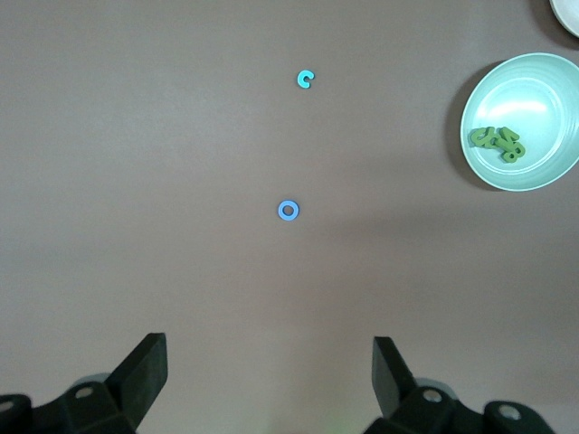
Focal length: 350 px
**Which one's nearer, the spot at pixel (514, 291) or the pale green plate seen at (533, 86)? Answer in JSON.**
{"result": "pale green plate seen at (533, 86)"}

